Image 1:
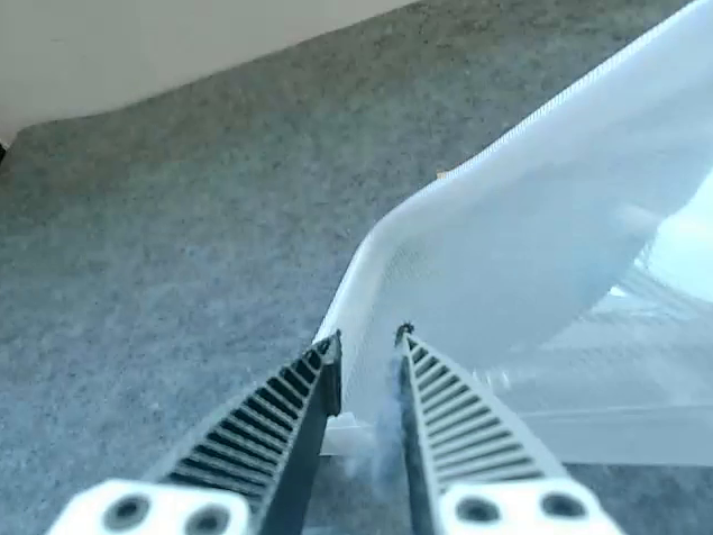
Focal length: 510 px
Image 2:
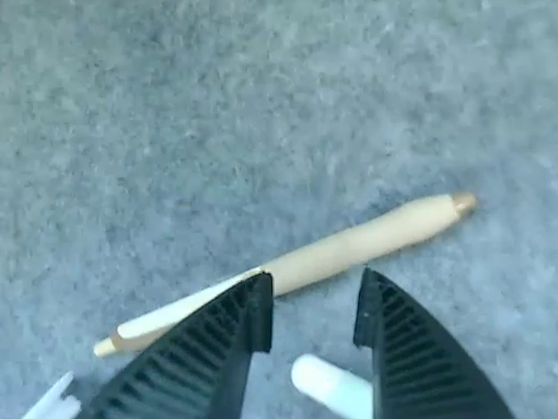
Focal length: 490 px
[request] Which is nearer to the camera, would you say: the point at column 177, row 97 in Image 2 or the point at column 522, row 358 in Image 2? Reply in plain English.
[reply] The point at column 522, row 358 in Image 2 is nearer.
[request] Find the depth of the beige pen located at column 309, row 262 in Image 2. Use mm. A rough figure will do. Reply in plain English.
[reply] I'd estimate 149mm.
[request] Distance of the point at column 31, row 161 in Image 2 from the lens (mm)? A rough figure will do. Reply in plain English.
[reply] 207mm.
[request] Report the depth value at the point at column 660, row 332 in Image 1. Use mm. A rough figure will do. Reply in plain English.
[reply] Its depth is about 219mm.
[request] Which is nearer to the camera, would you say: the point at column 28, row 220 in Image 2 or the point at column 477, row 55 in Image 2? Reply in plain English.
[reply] The nearer one is the point at column 477, row 55 in Image 2.
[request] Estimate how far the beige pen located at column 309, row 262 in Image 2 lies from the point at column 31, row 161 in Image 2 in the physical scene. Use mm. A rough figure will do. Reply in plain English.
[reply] Around 128mm, point to point.
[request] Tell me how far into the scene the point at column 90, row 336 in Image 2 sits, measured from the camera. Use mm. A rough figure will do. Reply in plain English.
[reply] 199mm or so.
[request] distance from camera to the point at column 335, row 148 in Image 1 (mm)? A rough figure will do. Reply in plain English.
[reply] It's about 361mm away.
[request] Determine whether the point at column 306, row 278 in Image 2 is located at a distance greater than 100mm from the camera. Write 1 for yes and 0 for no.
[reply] 1
